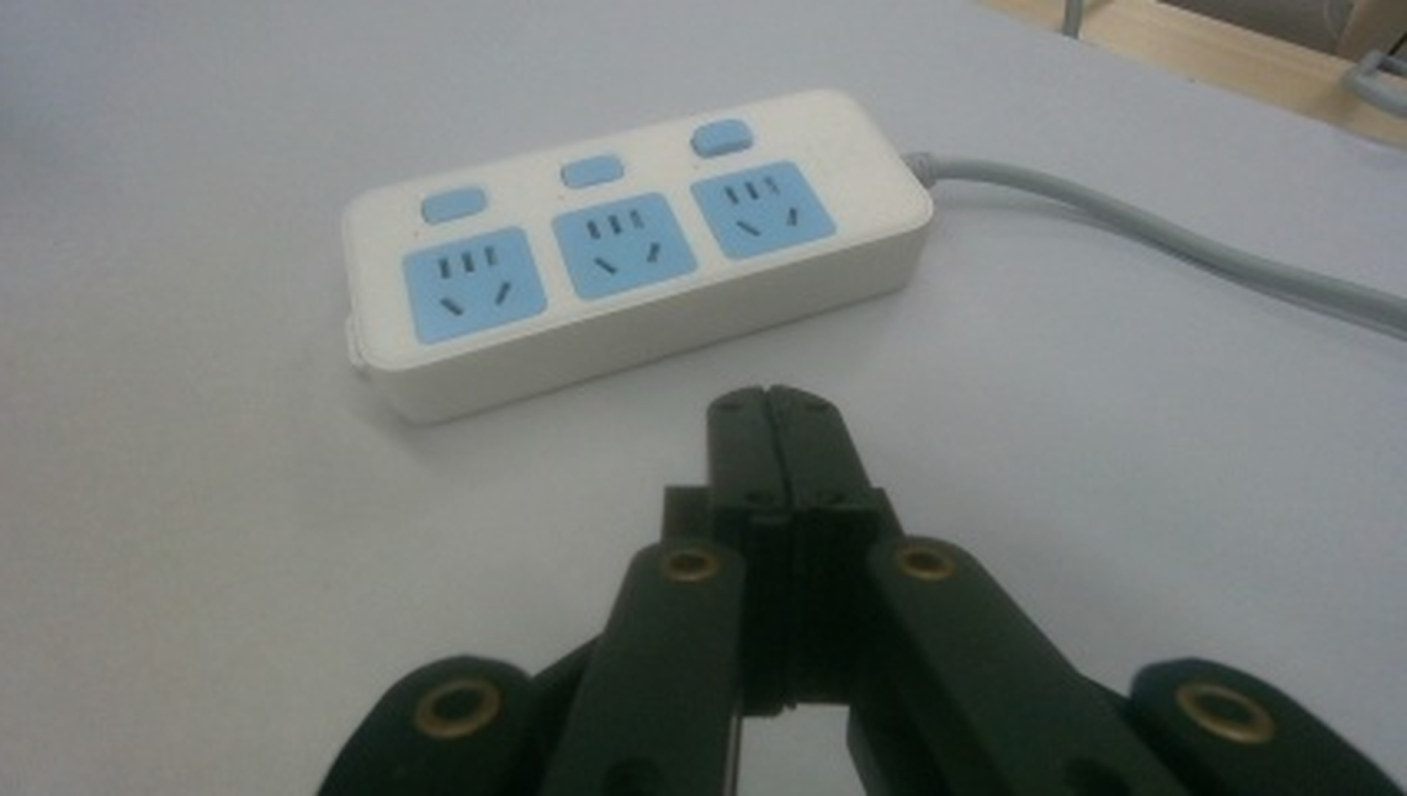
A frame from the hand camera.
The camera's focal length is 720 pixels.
The camera depth at the power strip is 8.0 inches.
A ruler laid along the power strip would read about 6.6 inches.
